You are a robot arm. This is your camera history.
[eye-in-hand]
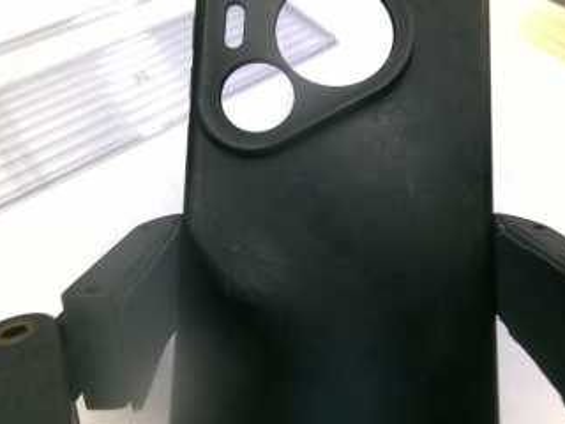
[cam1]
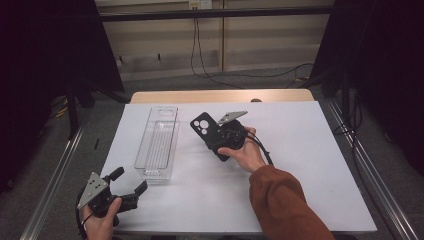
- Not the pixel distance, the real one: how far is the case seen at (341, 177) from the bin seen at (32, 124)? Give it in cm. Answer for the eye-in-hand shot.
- Estimated: 21.6 centimeters.
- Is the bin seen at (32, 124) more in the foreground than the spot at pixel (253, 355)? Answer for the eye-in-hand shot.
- nope
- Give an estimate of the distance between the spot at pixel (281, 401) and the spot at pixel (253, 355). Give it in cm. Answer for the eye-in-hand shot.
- Estimated: 1.1 centimeters.
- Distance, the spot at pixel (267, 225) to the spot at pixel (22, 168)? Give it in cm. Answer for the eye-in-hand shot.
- Around 18.6 centimeters.
